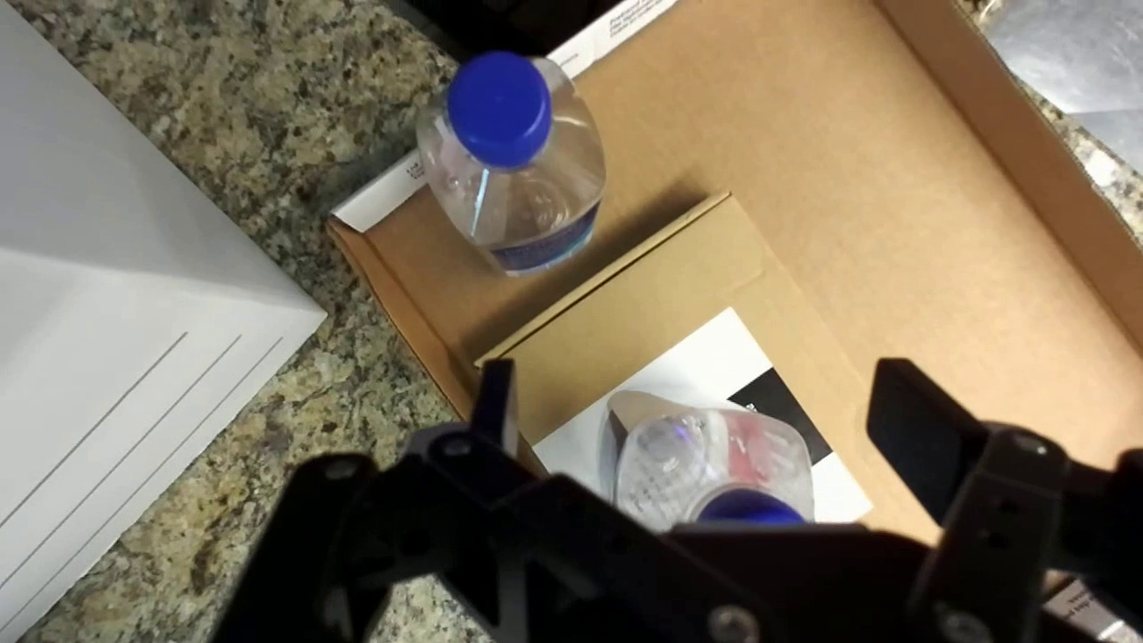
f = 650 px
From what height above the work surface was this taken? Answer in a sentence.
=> The camera is 36.8 cm above the work surface.
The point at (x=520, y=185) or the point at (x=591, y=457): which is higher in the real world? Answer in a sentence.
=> Of the point at (x=520, y=185) and the point at (x=591, y=457), the point at (x=520, y=185) is higher.
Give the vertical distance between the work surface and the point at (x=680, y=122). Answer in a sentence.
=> The point at (x=680, y=122) is 0.0 cm above the work surface.
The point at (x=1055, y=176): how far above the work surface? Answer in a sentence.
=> Measured up from the work surface, the point at (x=1055, y=176) is at 3.0 cm.
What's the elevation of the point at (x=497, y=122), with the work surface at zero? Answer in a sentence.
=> Measured up from the work surface, the point at (x=497, y=122) is at 18.4 cm.
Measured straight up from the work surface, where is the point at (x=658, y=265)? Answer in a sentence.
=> The point at (x=658, y=265) is 3.0 cm above the work surface.
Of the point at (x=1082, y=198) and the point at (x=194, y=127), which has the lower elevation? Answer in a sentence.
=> The one that's lower is the point at (x=194, y=127).
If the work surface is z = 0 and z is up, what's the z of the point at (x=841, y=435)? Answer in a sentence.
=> The point at (x=841, y=435) is 2.8 cm above the work surface.
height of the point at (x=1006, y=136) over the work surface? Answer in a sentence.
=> Relative to the work surface, the height of the point at (x=1006, y=136) is 2.1 cm.
